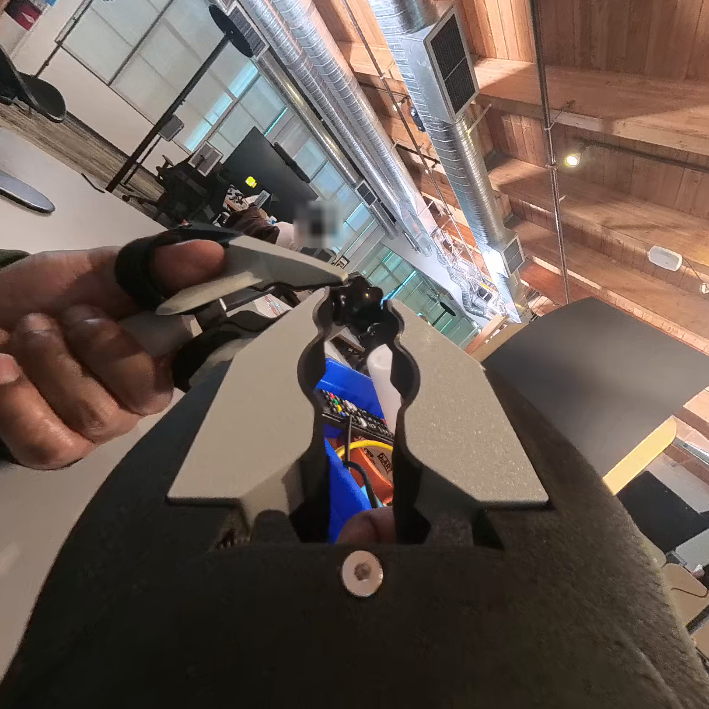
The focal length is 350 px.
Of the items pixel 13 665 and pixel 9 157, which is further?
pixel 9 157

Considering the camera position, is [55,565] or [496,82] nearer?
[55,565]

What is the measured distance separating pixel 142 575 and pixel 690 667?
76mm

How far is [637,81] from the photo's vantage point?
2.258m

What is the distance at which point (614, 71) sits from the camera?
7.778ft

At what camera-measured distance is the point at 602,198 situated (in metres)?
3.362

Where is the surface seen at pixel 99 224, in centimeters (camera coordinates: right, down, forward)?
(-36.0, -18.6, 49.5)

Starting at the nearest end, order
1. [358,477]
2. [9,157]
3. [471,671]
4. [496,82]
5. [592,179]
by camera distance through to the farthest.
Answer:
[471,671] → [358,477] → [9,157] → [496,82] → [592,179]

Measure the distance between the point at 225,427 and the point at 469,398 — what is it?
0.185 ft

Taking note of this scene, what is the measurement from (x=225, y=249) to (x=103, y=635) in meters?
0.147

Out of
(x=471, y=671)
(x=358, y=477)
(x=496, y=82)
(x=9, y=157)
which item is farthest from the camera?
(x=496, y=82)

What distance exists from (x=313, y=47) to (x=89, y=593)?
548.0 centimetres

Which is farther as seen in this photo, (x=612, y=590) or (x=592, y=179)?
(x=592, y=179)

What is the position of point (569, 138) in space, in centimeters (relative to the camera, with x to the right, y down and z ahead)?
(204.4, -205.9, 317.0)

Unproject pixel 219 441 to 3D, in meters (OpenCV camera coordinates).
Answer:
(-0.028, 0.018, 0.075)

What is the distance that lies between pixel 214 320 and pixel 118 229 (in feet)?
1.511

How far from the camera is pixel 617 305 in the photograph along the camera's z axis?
15.980ft

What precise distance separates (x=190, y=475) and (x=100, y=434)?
124mm

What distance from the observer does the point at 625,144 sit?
2798 mm

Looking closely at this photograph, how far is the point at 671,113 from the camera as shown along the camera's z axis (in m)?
2.079

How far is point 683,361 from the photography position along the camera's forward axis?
25.57 inches

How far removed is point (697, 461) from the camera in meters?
4.936

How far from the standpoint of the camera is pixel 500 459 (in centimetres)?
7.2
